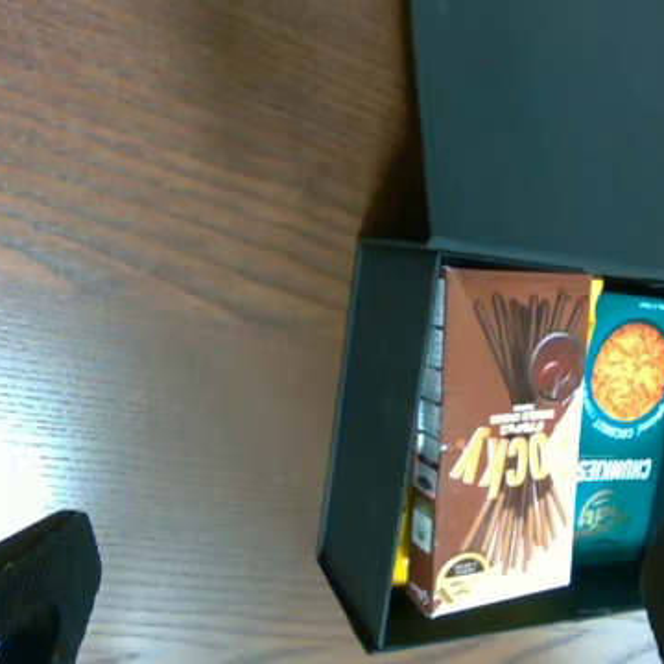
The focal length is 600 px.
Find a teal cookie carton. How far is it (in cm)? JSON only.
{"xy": [642, 323], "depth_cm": 33.2}
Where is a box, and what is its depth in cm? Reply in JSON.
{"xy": [585, 183], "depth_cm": 27.4}
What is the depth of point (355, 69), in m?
0.29
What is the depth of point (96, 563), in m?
0.10
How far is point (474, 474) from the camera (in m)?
0.25
